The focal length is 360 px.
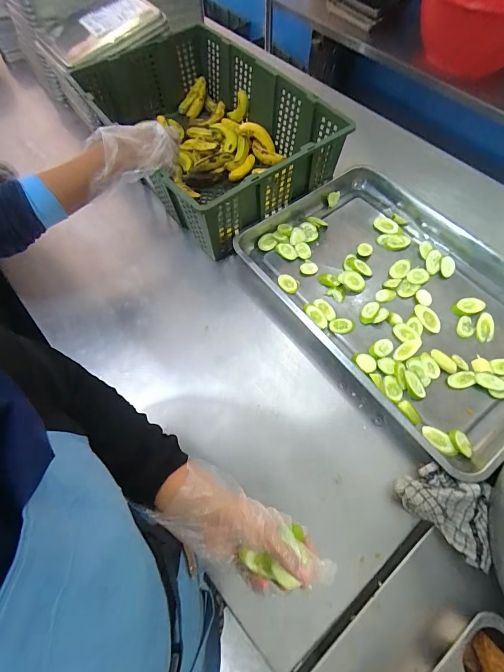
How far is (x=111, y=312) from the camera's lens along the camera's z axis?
2.382 ft

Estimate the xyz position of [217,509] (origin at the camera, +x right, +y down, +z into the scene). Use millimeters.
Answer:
(-36, 179, 367)

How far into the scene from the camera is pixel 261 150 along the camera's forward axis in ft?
2.859

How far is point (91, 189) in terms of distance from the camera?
1.945 ft

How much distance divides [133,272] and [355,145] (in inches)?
28.12

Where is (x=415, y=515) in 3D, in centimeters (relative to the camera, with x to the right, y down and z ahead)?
(24.6, 27.0, 53.6)

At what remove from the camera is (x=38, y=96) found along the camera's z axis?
1095 millimetres

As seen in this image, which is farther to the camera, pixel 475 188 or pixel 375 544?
pixel 475 188

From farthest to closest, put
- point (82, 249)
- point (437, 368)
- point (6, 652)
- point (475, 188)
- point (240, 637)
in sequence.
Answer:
point (240, 637)
point (475, 188)
point (82, 249)
point (437, 368)
point (6, 652)

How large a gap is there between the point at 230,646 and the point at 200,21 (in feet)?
6.381

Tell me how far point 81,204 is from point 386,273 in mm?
583

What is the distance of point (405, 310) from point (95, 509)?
623mm

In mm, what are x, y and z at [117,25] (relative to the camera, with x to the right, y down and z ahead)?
(-322, -743, 852)

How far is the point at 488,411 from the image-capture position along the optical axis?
23.44 inches

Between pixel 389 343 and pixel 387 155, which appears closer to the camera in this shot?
pixel 389 343

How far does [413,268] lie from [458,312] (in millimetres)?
124

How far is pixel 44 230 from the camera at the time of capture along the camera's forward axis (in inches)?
23.70

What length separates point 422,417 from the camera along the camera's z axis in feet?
1.974

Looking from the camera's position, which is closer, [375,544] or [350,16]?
[375,544]

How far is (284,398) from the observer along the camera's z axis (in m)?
0.622

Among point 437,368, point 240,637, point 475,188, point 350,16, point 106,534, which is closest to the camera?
point 106,534

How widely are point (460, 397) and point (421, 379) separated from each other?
70mm

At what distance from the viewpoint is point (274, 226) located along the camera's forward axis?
765mm
